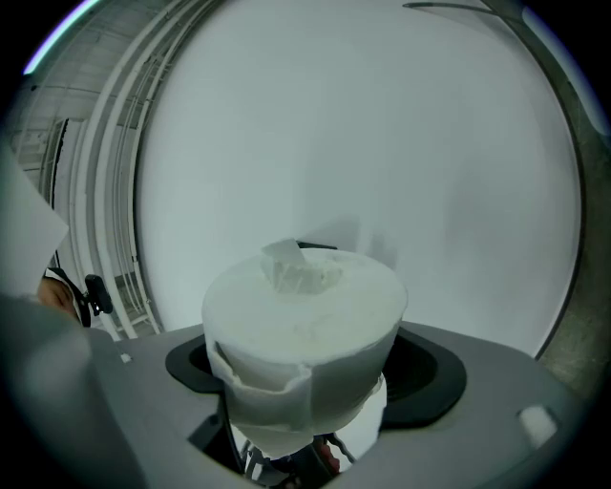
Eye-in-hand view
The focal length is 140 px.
How far is the spot at pixel (240, 347) from me, looking through this camera?
0.046 m
how far away is the new roll at (301, 326) from the camera in this shot
0.053 m
